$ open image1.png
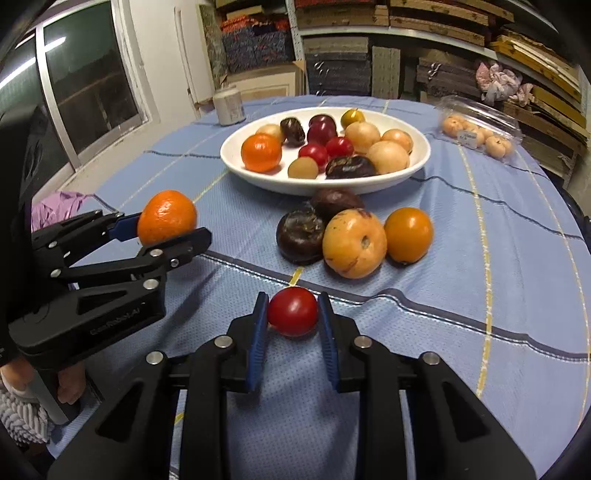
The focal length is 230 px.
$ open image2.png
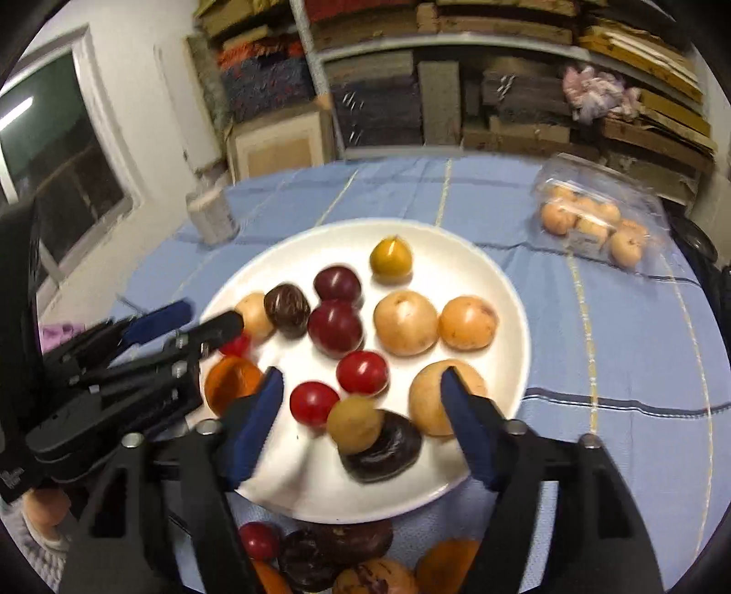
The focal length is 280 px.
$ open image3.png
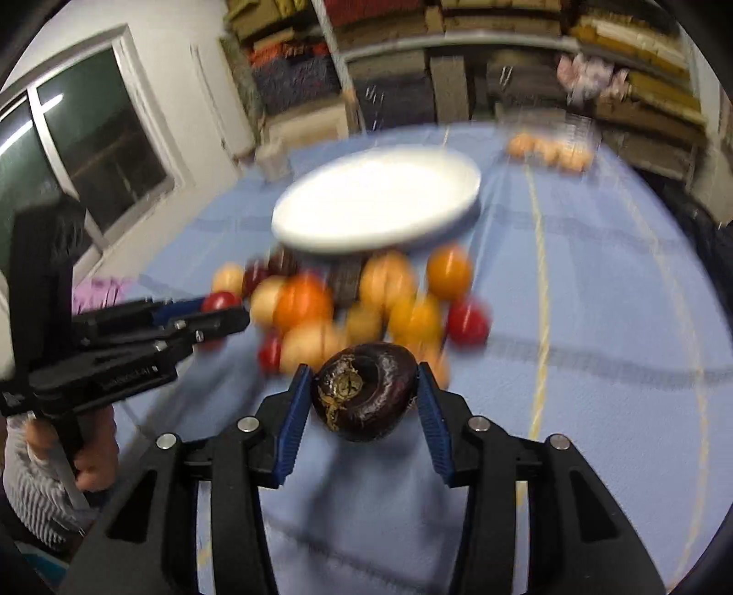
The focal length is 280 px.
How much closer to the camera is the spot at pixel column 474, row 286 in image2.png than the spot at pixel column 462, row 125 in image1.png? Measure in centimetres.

7.9

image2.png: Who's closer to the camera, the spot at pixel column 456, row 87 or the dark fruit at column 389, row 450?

dark fruit at column 389, row 450

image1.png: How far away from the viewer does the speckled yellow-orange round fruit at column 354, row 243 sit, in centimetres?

13.2

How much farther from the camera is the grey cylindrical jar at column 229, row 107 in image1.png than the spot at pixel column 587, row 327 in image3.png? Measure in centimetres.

26.2

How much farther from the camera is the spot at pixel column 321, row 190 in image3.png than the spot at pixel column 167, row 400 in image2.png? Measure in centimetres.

31.4

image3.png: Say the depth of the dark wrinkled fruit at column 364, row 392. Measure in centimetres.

10.6

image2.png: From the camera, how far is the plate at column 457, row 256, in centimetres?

22.4

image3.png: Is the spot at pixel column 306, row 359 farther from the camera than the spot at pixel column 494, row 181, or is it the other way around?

spot at pixel column 494, row 181

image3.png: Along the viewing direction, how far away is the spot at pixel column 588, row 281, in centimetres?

18.8

